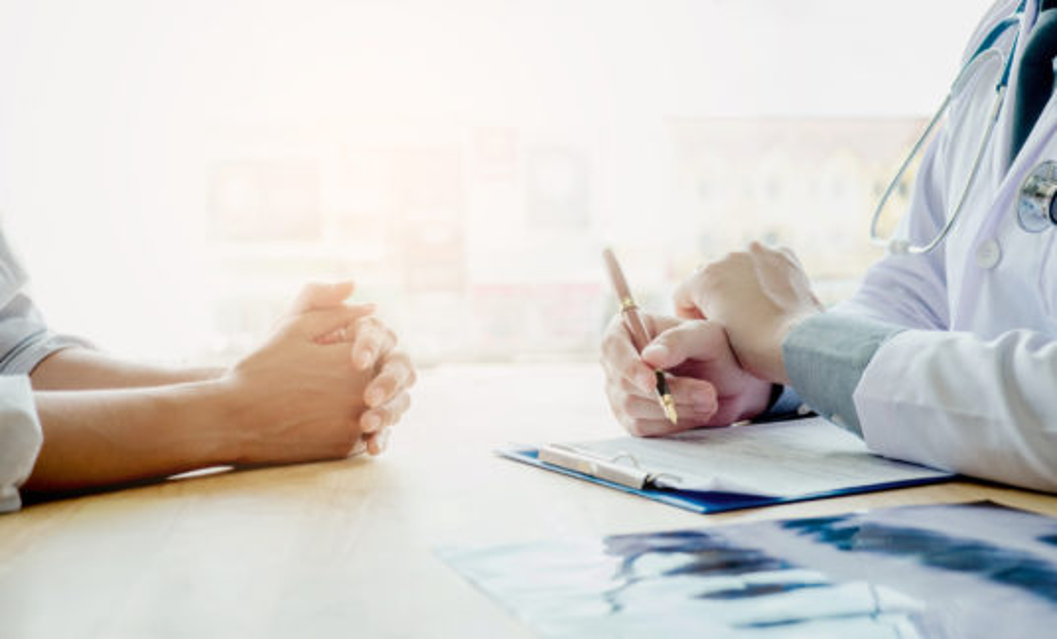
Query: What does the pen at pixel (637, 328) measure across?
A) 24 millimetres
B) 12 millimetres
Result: B
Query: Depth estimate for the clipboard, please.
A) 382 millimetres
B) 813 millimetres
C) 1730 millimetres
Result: B
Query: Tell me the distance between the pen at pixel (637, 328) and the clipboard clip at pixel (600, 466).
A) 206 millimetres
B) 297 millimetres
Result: A
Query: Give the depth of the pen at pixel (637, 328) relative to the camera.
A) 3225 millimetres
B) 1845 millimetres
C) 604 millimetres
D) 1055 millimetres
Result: D
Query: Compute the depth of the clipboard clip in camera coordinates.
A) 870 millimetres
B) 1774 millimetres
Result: A
